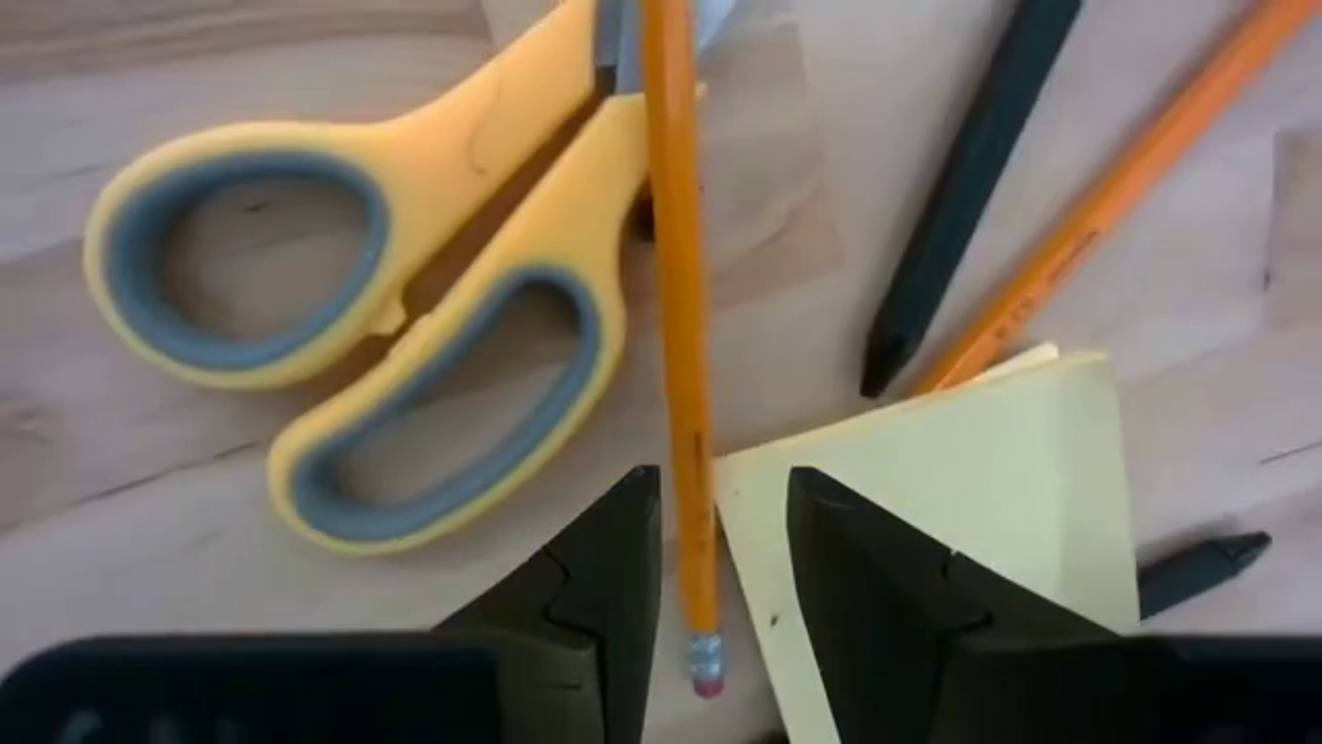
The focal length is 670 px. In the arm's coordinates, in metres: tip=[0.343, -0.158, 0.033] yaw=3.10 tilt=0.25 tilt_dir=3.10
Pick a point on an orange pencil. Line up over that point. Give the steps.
Orange pencil: pixel (678, 311)
Going straight down, the gripper lands at: (699, 448)
Offset right in the picture ≈ -0.004 m
Offset up in the picture ≈ 0.026 m
Picture right, in the arm's axes = (cos(yaw), sin(yaw)) = (cos(3.10), sin(3.10)) = (-0.999, 0.042)
Picture up, in the arm's axes = (-sin(yaw), cos(yaw)) = (-0.042, -0.999)
Move = offset right × picture right + offset up × picture up = -0.004 × (-0.999, 0.042) + 0.026 × (-0.042, -0.999) = (0.003, -0.026) m
Target = tip + move = (0.343, -0.158) + (0.003, -0.026) = (0.346, -0.184) m
Length of the move = √(0.003² + (-0.026)²) = 0.026 m
Lined up before the move (within 0.02 m)? 0.026 ≥ 0.02, so no
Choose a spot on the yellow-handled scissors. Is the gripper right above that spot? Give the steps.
Yellow-handled scissors: pixel (354, 311)
Going straight down, the gripper lands at: (699, 448)
Offset right in the picture ≈ -0.057 m
Offset up in the picture ≈ 0.029 m
Picture right, in the arm's axes = (cos(yaw), sin(yaw)) = (cos(3.10), sin(3.10)) = (-0.999, 0.042)
Picture up, in the arm's axes = (-sin(yaw), cos(yaw)) = (-0.042, -0.999)
Move = offset right × picture right + offset up × picture up = -0.057 × (-0.999, 0.042) + 0.029 × (-0.042, -0.999) = (0.056, -0.031) m
Target = tip + move = (0.343, -0.158) + (0.056, -0.031) = (0.399, -0.189) m
Length of the move = √(0.056² + (-0.031)²) = 0.064 m
Lined up (within 0.02 m)? 0.064 ≥ 0.02, so no
